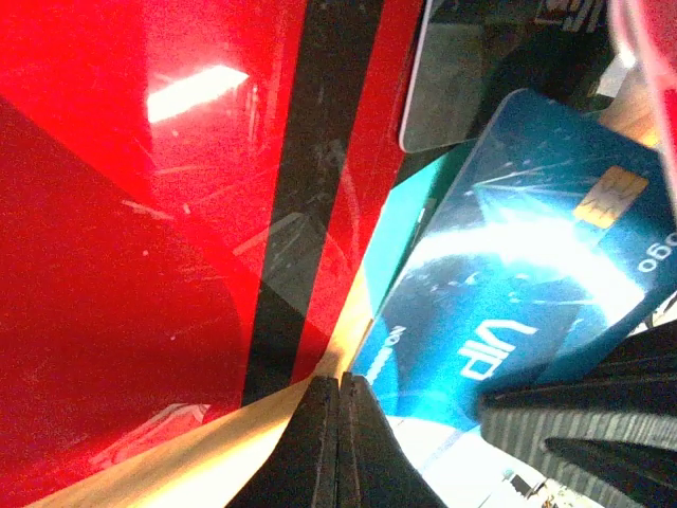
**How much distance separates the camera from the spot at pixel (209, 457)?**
Roughly 0.082 meters.

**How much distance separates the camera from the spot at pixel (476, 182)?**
Roughly 0.081 meters.

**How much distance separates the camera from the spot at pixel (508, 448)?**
Roughly 0.106 meters.

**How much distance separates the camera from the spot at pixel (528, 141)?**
Roughly 0.077 meters.

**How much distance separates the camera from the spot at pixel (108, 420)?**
Roughly 0.059 meters.

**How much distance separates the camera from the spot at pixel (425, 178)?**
Roughly 0.076 meters.

